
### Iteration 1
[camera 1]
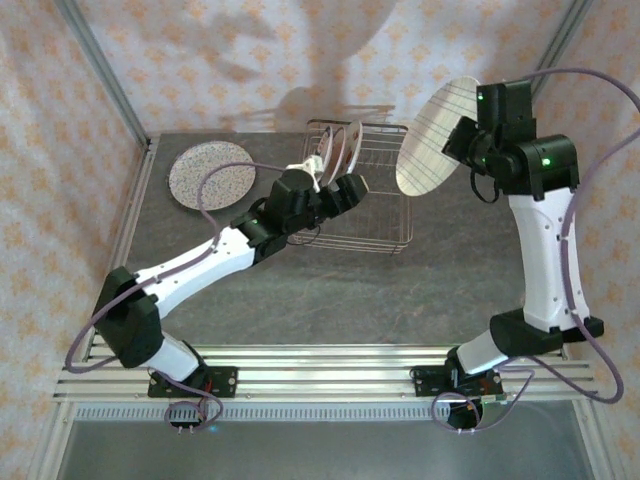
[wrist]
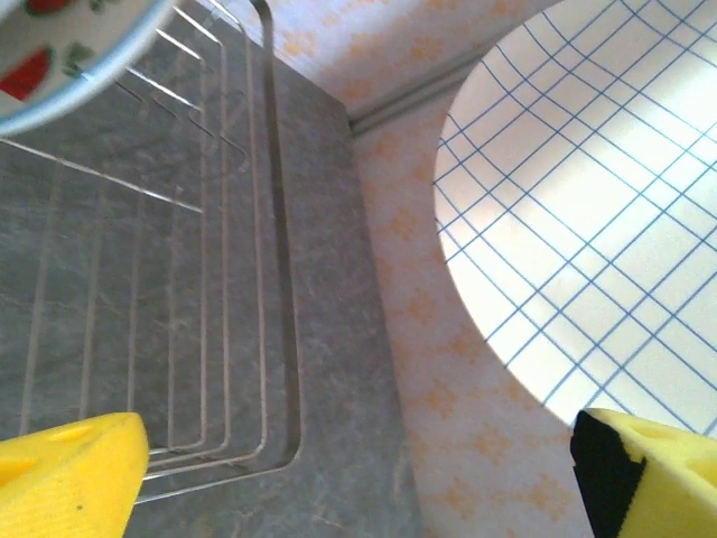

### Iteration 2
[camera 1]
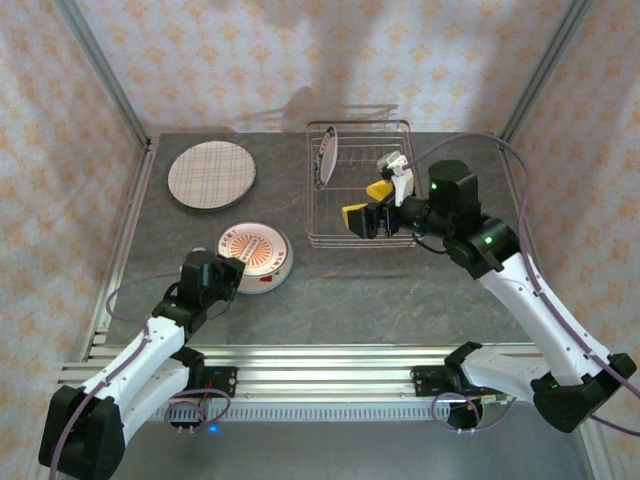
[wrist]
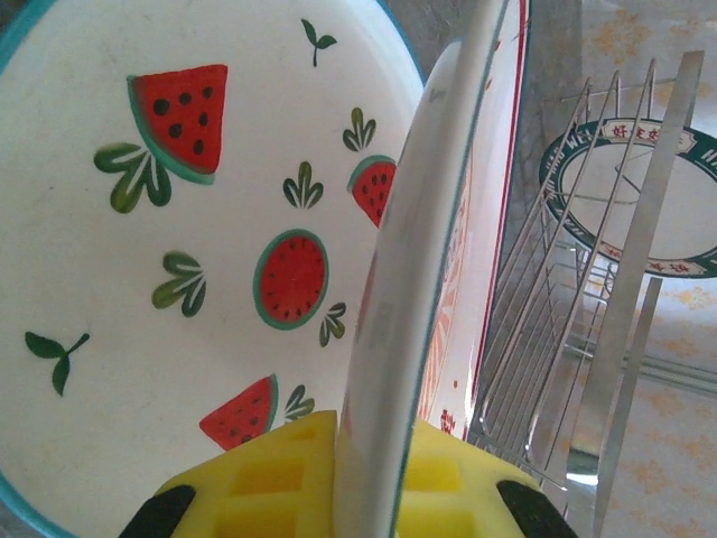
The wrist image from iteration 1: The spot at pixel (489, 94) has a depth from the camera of 219mm.
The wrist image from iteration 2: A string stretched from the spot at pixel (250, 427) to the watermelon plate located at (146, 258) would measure 79mm.
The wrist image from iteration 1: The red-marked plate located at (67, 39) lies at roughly 214mm from the camera.
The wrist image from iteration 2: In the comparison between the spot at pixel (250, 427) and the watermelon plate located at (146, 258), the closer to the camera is the watermelon plate located at (146, 258).
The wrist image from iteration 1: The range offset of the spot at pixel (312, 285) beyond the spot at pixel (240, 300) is 101mm.
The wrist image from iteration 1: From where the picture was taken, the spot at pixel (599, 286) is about 190mm away.
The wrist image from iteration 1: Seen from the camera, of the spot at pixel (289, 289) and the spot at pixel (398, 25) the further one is the spot at pixel (398, 25).
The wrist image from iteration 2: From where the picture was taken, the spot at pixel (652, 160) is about 299mm away.
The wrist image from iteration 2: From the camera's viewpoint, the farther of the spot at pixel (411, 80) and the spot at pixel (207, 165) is the spot at pixel (411, 80).
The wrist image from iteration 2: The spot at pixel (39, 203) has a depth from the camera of 104mm.
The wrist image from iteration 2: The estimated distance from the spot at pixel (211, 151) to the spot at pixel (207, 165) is 4mm.
